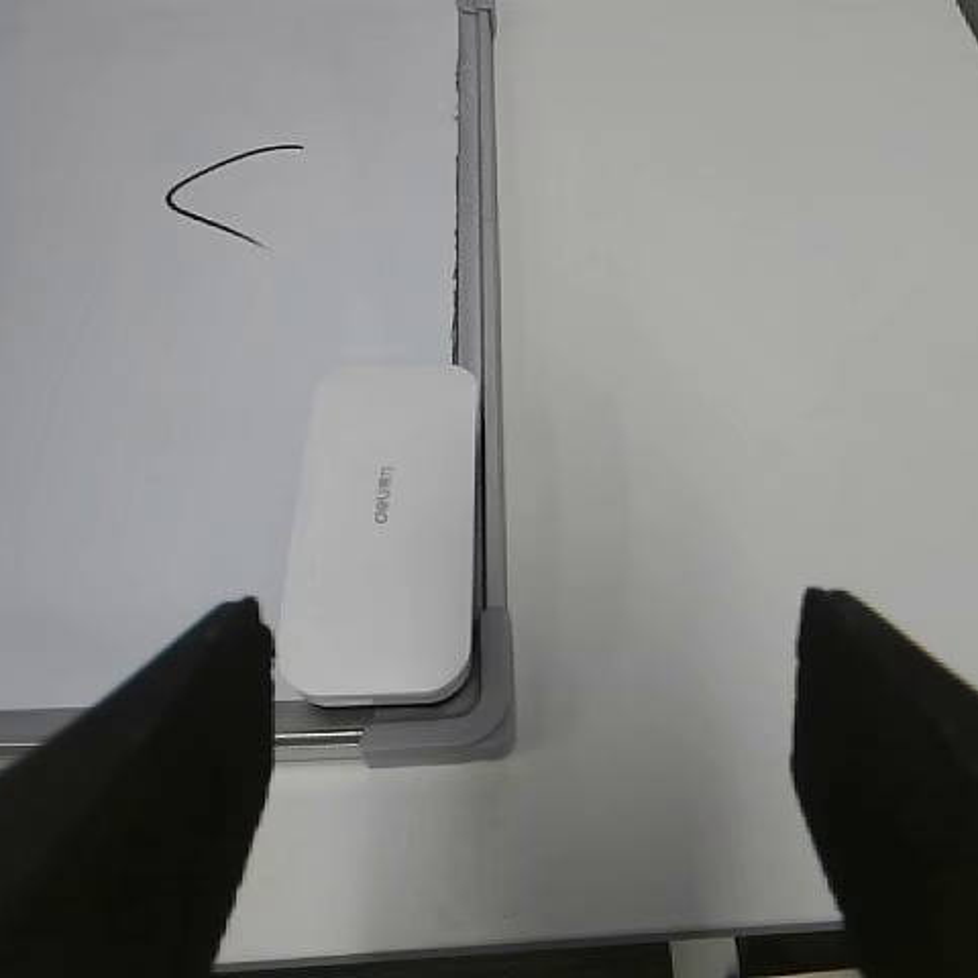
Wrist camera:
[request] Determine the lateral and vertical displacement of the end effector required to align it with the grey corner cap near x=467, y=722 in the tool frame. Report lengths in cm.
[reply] 1.7 left / 13.2 down
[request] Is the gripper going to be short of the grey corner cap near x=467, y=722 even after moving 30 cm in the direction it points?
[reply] no
